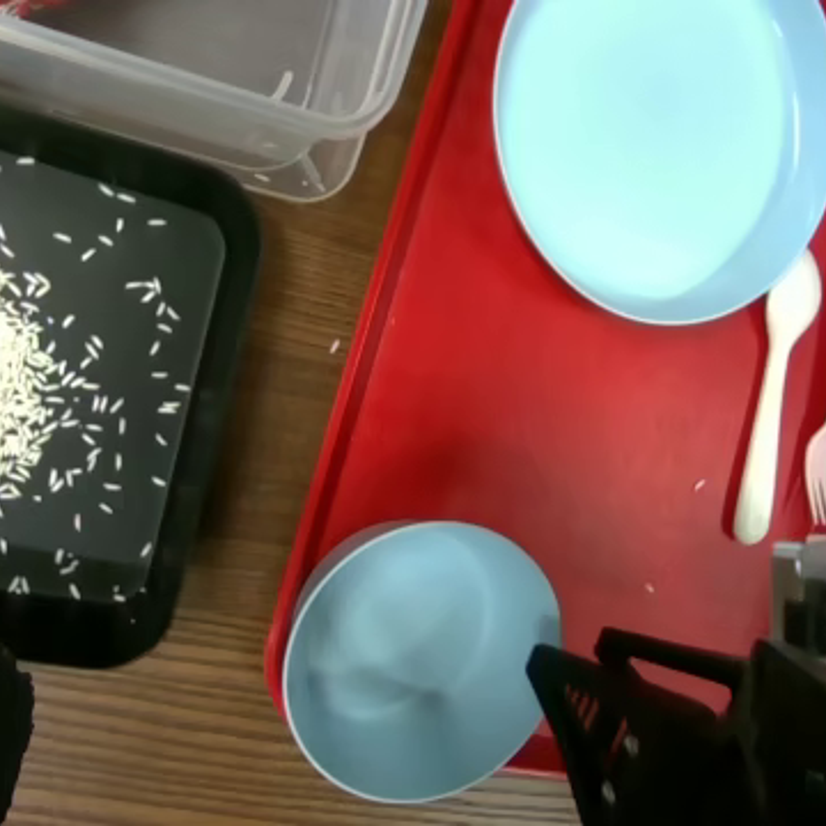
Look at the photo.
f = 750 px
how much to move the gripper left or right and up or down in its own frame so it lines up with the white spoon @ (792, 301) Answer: The gripper should go 20.7 cm to the right and 4.1 cm down.
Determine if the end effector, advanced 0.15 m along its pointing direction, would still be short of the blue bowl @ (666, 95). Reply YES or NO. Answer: YES
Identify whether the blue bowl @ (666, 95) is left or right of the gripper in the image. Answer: For the blue bowl @ (666, 95), it's right.
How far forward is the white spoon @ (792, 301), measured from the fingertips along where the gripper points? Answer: About 29.3 cm.
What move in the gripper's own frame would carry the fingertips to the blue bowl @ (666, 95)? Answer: Measured from the fingertips in the end effector's frame, the blue bowl @ (666, 95) lies 13.2 cm to the right, 5.4 cm up and 30.6 cm forward.
